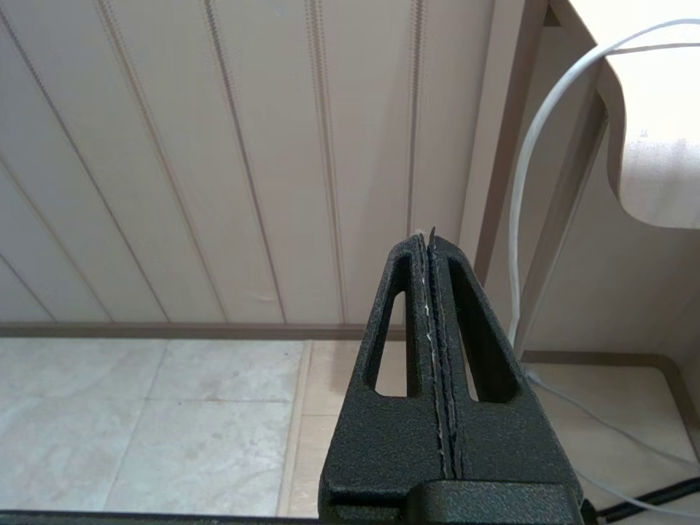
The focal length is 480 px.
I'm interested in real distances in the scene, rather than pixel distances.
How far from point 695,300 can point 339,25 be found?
722mm

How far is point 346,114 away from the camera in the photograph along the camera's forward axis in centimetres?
63.5

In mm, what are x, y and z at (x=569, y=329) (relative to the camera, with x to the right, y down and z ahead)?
(409, 126, 856)

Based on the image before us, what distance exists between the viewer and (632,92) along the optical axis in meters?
0.229

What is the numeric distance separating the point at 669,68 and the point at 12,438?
1.075 meters

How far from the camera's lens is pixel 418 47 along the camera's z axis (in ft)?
1.859

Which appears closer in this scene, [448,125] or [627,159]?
[627,159]

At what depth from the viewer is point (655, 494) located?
736 mm

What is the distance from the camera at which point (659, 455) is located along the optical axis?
0.775m

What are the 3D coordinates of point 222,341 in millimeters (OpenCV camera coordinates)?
(-254, 160, 978)

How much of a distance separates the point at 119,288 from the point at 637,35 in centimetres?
89.4

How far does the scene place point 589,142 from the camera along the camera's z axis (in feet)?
0.923

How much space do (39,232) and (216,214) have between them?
303 mm

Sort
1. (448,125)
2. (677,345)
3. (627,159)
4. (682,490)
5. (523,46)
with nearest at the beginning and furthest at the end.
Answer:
(627,159), (523,46), (448,125), (682,490), (677,345)

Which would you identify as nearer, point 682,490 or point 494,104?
point 494,104

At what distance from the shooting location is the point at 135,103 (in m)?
0.643

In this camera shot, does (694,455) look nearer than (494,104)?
No

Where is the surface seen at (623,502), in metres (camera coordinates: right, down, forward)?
(0.445, 0.391, 0.734)

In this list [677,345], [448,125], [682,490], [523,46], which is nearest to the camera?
[523,46]

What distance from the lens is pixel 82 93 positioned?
63.6cm

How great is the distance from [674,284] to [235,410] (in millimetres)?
789

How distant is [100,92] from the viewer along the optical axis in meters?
0.635

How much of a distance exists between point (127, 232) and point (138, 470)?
39.7cm
